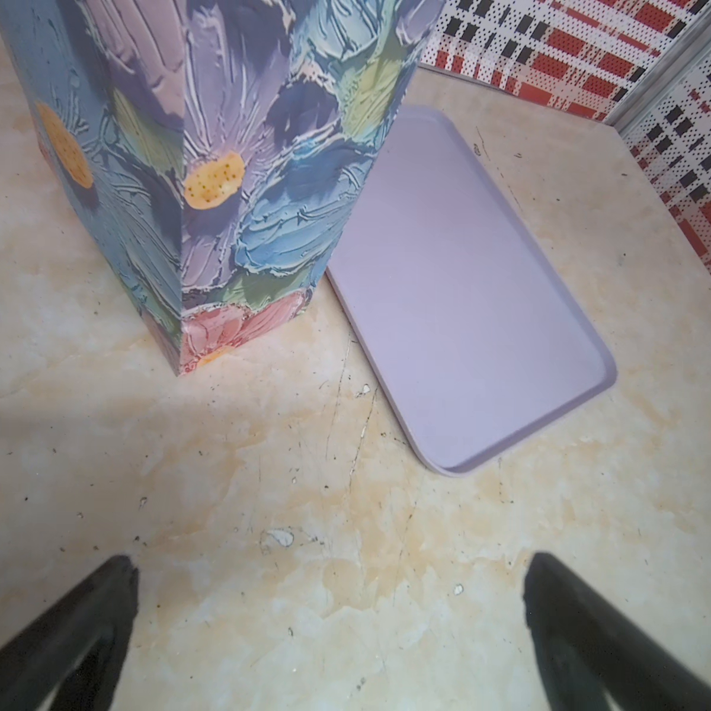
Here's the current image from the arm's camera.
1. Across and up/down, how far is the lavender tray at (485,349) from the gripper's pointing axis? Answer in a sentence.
Shift 14.7 centimetres right and 7.6 centimetres down.
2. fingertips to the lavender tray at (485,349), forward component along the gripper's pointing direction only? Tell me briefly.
Approximately 26.7 centimetres.
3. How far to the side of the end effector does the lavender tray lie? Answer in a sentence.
My estimate is 14.7 centimetres right.
